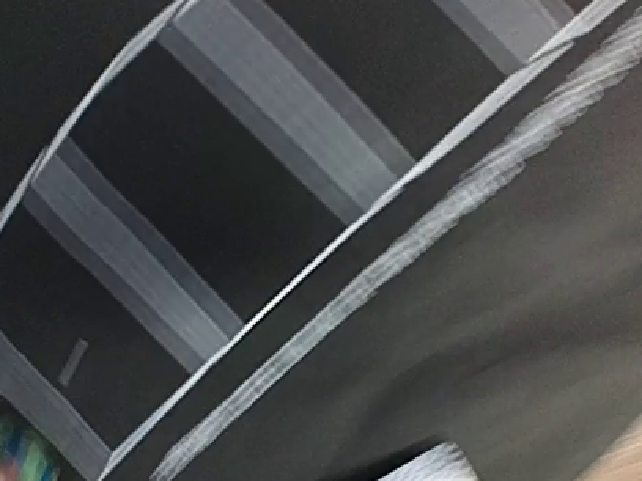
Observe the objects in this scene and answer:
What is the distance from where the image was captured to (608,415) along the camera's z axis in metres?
0.170

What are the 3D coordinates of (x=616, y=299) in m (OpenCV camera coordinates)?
(0.106, 0.020, 0.169)

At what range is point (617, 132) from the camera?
164 mm

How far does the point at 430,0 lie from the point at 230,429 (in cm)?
16.4

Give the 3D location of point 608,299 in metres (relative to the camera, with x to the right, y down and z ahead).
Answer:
(0.103, 0.020, 0.169)

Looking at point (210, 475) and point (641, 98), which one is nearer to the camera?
point (641, 98)

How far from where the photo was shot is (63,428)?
0.603ft

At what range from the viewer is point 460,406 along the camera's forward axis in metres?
0.174

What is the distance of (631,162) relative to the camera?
0.165 metres

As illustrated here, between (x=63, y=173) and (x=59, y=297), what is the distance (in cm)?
4.5

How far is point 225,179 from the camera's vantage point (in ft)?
0.560

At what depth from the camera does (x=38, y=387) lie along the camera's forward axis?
0.598 ft

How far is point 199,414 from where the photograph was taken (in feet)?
0.593

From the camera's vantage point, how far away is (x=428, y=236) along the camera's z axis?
0.170 m

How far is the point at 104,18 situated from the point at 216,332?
0.383 ft

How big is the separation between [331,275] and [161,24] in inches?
4.06

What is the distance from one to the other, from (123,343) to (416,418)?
10.8cm

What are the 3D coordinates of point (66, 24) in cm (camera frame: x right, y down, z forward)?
(-9.1, -7.8, 16.4)

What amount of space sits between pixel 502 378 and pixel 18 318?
18.1 cm
